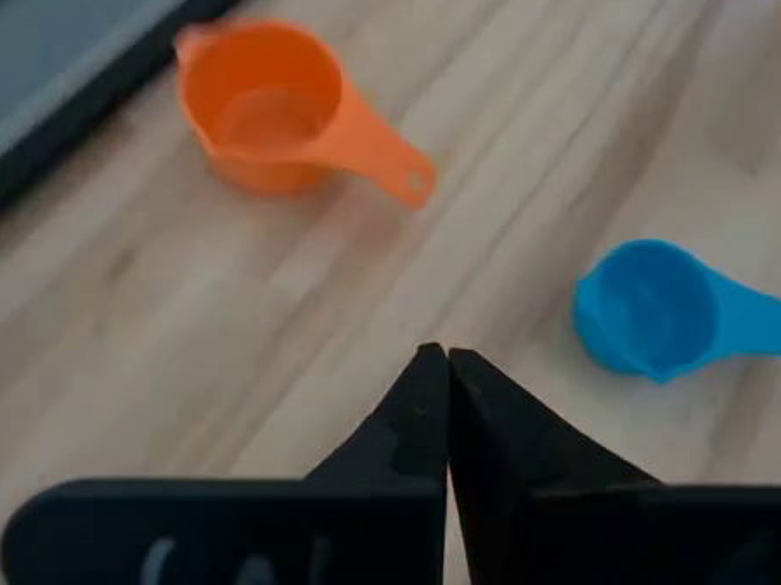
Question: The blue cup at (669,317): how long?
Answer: 10.3 cm, roughly.

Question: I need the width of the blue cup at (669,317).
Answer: Close to 6.2 cm.

